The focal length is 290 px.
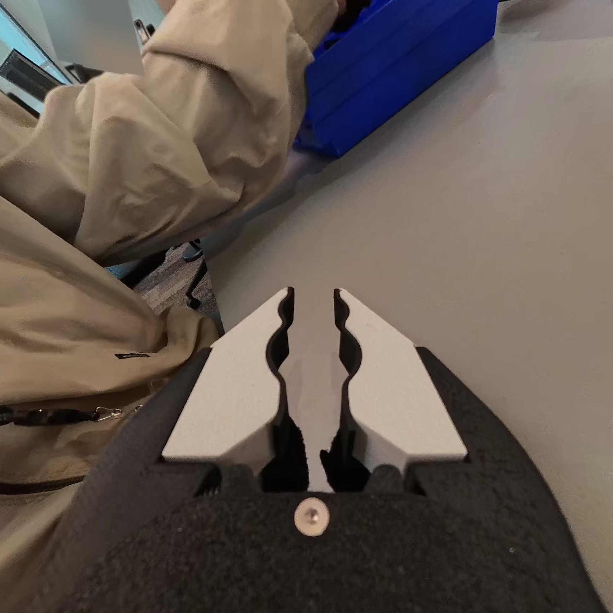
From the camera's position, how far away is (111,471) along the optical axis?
0.197 feet

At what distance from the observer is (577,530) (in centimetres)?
10.1

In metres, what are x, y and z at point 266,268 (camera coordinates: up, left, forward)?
(0.039, 0.041, 0.309)

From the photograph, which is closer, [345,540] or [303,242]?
[345,540]

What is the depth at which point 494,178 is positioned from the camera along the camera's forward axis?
0.768ft

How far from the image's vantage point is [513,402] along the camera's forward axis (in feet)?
0.444

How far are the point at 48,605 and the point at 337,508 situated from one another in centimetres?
4.6

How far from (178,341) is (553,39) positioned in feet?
1.769

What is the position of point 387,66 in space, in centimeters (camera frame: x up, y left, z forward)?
(27.7, -9.5, 34.3)

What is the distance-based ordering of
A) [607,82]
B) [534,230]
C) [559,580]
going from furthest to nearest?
1. [607,82]
2. [534,230]
3. [559,580]

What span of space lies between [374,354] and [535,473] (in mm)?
47

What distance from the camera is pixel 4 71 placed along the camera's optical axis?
1372 millimetres

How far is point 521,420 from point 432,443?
0.334 ft

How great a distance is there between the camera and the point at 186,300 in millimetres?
1699

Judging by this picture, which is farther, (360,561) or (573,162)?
(573,162)

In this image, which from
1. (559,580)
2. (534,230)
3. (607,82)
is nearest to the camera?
(559,580)

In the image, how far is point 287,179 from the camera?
16.64 inches

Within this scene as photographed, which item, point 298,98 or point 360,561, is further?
point 298,98

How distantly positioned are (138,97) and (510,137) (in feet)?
1.097

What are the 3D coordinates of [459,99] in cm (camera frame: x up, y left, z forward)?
(23.8, -17.7, 33.6)

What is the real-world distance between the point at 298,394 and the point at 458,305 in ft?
0.397

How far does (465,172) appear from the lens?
254mm

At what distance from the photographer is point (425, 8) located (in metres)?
0.325
